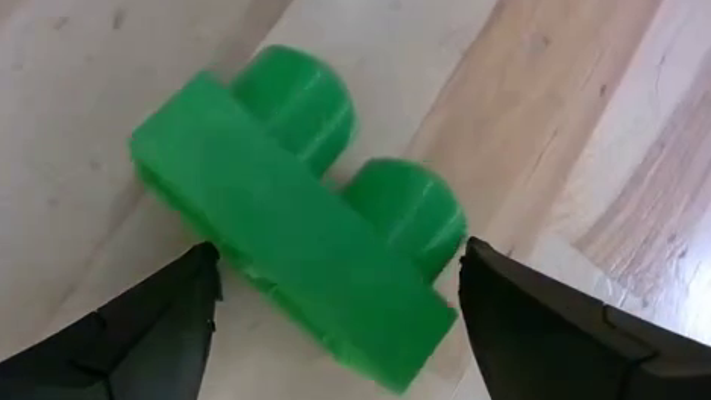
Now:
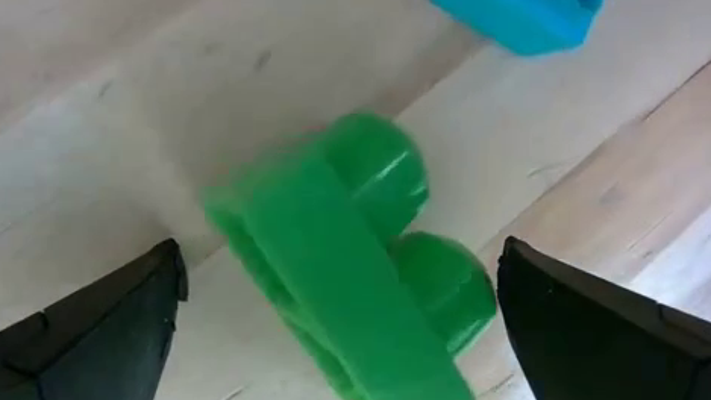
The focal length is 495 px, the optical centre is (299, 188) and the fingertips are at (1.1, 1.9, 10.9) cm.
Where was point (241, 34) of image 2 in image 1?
[88, 2]
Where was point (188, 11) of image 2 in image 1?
[32, 0]
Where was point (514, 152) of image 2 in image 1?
[412, 30]
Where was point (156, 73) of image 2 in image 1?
[19, 60]
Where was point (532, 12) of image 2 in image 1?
out of view
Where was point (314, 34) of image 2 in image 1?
out of view
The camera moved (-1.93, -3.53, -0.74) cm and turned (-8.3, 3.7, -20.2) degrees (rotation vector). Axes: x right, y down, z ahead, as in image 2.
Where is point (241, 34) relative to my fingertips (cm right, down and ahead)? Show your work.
In image 1: (88, 2)
Lens distortion: small
Corrected for the turn = (88, 2) rotated by (8.3, -3.7, 20.2) degrees = (131, -167)
Parallax in y = -167 - 34 = -201 px
Pixels from centre = -167 - 188 = -355 px
Depth = (focal length · move down - pixels from centre · move ahead) / parallax = (495 · (-3.53) - (-355) · (-0.74)) / (-201) = (-1747.35 - 262.7) / (-201) = -2010.05 / (-201) = 10.0 cm
Right of the camera = (x - centre x) · depth / focal length = (241 - 299) · 10.0 / 495 = -1.2 cm
Down from the camera = (y - centre y) · depth / focal length = (34 - 188) · 10.0 / 495 = -3.1 cm
From the fingertips = (right, down, depth) - fingertips = (-1.2, -3.1, 10.0) - (1.1, 1.9, 10.9) = (-2.3, -5.0, -0.9) cm
Would the fingertips close on that exact spot? no
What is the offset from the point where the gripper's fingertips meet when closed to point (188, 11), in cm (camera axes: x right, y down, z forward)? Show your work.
In image 1: (32, 0)
Lens distortion: small
Corrected for the turn = (32, 0) rotated by (8.3, -3.7, 20.2) degrees = (71, -194)
Parallax in y = -194 - 11 = -205 px
Pixels from centre = -194 - 188 = -382 px
Depth = (focal length · move down - pixels from centre · move ahead) / parallax = (495 · (-3.53) - (-382) · (-0.74)) / (-205) = (-1747.35 - 282.68) / (-205) = -2030.03 / (-205) = 9.9 cm
Right of the camera = (x - centre x) · depth / focal length = (188 - 299) · 9.9 / 495 = -2.2 cm
Down from the camera = (y - centre y) · depth / focal length = (11 - 188) · 9.9 / 495 = -3.5 cm
From the fingertips = (right, down, depth) - fingertips = (-2.2, -3.5, 9.9) - (1.1, 1.9, 10.9) = (-3.3, -5.4, -1.0) cm
Would the fingertips close on that exact spot? no
